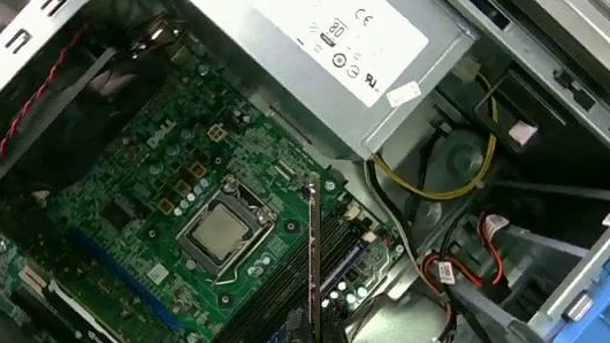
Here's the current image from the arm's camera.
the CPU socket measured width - 7 cm
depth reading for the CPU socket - 34 cm
